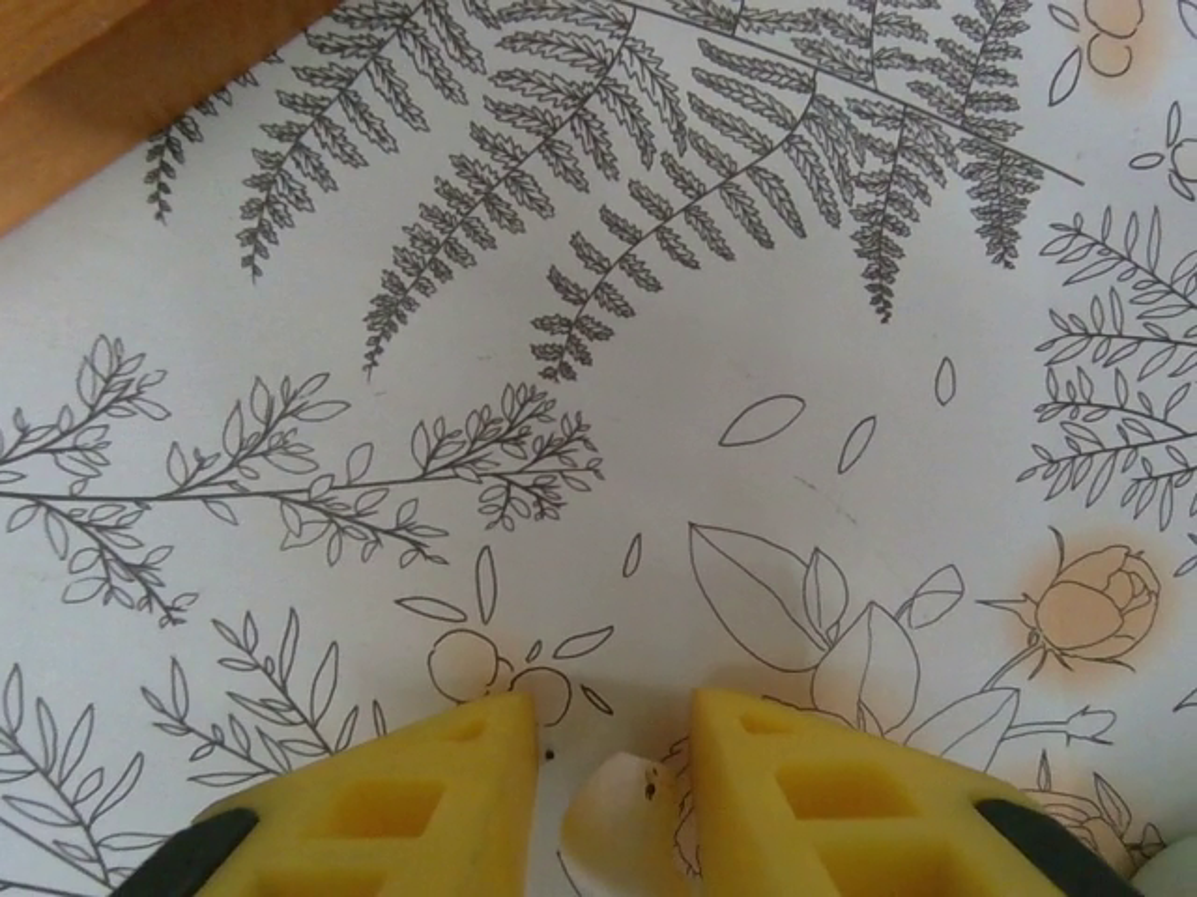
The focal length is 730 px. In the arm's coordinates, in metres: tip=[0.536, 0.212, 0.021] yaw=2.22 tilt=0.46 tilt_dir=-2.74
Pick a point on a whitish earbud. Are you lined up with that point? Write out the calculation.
Whitish earbud: pixel (620, 832)
Spot straight below the gripper: (610, 719)
Offset right in the image ≈ 0.001 m
Offset up in the image ≈ -0.015 m
Image right, in the arm's axes = (cos(yaw), sin(yaw)) = (cos(2.22), sin(2.22)) = (-0.605, 0.797)
Image up, in the arm's axes = (-sin(yaw), cos(yaw)) = (-0.797, -0.605)
Move = offset right × image right + offset up × image up = 0.001 × (-0.605, 0.797) + (-0.015) × (-0.797, -0.605) = (0.011, 0.010) m
New position = tip + move = (0.536, 0.212) + (0.011, 0.010) = (0.547, 0.222) m
Length of the move = √(0.011² + 0.010²) = 0.015 m
Lined up (within 0.02 m)? 0.015 < 0.02, so yes
